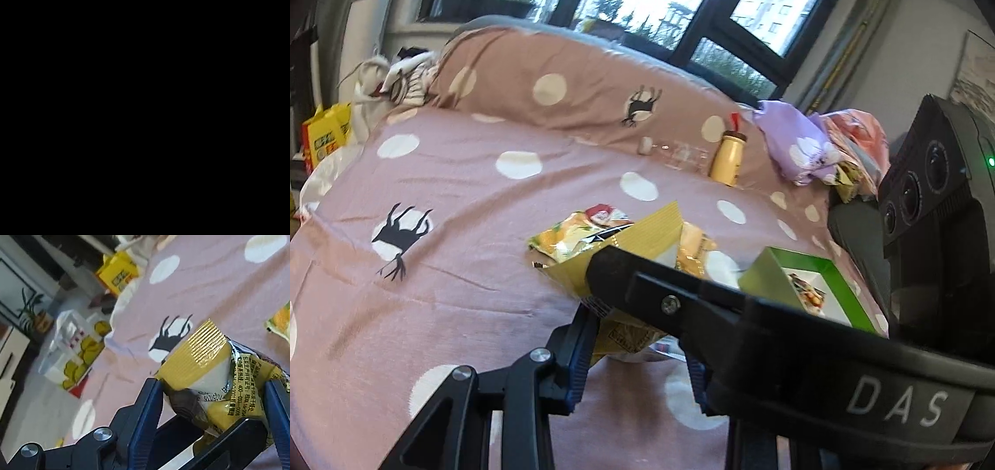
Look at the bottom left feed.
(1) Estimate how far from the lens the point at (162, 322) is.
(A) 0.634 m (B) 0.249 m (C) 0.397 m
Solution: (C) 0.397 m
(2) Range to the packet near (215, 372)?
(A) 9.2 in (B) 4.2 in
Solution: (B) 4.2 in
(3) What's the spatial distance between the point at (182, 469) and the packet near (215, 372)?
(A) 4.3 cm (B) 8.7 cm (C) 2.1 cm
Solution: (A) 4.3 cm
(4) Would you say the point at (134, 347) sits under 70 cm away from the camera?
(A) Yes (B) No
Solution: (A) Yes
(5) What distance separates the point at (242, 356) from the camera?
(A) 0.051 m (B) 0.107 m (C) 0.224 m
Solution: (B) 0.107 m
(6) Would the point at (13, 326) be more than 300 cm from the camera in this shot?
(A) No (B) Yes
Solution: (A) No
